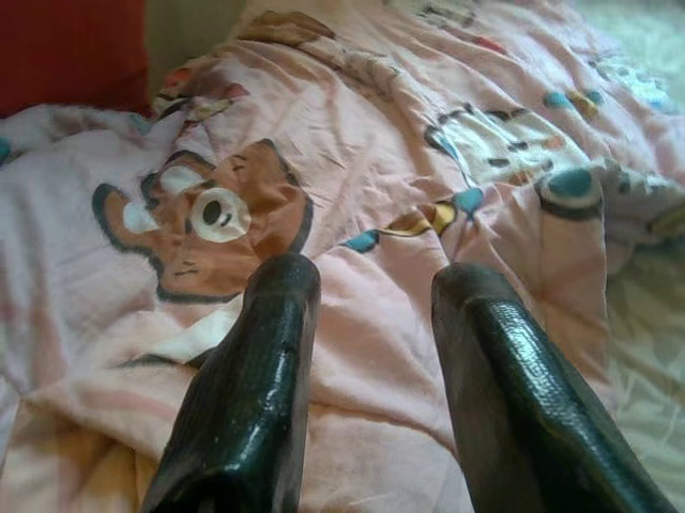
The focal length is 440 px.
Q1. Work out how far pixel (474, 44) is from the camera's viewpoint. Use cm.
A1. Around 72.3 cm.

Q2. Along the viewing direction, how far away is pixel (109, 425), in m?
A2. Around 0.198 m.

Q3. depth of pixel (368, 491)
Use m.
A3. Around 0.178 m.

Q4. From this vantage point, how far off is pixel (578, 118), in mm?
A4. Around 535 mm.

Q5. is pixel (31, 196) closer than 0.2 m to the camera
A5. No.

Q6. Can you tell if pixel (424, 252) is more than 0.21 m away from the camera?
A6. Yes.

